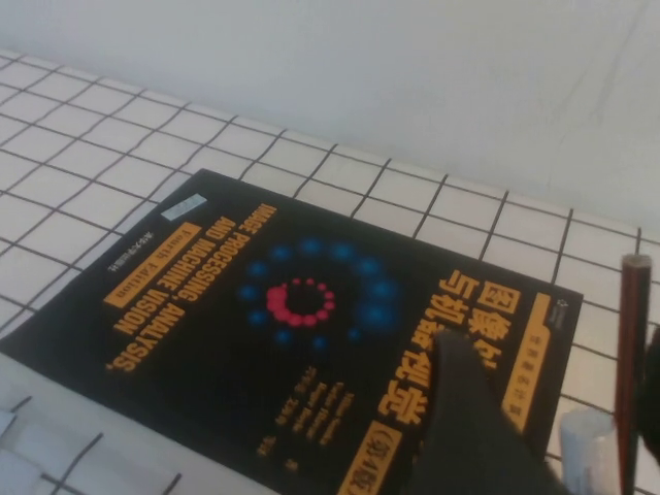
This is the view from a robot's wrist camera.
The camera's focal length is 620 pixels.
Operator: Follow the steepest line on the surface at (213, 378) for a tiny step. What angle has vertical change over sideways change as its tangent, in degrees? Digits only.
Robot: 1
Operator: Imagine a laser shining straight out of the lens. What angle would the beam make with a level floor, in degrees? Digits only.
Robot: 42
